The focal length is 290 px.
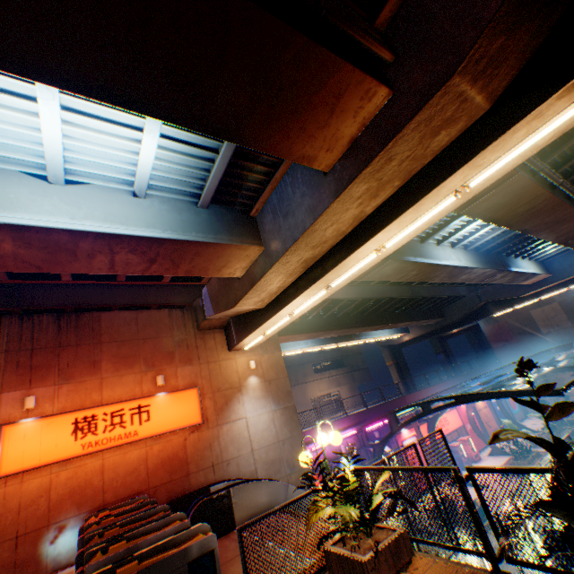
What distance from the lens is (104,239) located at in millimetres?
7152

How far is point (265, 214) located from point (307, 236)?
2.13 meters

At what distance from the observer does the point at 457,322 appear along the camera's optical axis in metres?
36.1

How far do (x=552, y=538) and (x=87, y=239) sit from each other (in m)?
9.29

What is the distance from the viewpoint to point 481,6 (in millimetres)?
4266

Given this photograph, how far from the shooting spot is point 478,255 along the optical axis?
19.8m

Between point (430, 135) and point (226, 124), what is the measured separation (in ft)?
13.0

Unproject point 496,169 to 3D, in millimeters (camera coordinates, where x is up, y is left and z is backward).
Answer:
(2459, -4367, -5984)

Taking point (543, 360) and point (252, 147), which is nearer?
point (252, 147)

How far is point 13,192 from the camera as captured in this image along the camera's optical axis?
6.28 metres

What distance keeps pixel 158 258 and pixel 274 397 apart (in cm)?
1029

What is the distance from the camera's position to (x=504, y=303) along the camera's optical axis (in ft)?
105

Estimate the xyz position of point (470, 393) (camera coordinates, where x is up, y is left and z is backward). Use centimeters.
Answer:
(-571, -985, -1541)

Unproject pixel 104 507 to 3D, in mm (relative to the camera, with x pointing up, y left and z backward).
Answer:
(-7870, 6523, -10258)

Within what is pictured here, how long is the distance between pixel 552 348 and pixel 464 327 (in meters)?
13.6

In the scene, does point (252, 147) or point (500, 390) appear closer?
point (252, 147)

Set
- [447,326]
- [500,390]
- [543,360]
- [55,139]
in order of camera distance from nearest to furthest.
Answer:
1. [55,139]
2. [500,390]
3. [543,360]
4. [447,326]

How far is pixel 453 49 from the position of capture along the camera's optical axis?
459cm

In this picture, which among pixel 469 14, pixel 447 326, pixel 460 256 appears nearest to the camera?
pixel 469 14

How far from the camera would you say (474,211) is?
1112 centimetres

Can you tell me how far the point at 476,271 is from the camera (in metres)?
19.4

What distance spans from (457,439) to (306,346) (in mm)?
16811

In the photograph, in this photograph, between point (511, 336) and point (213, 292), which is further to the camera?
point (511, 336)
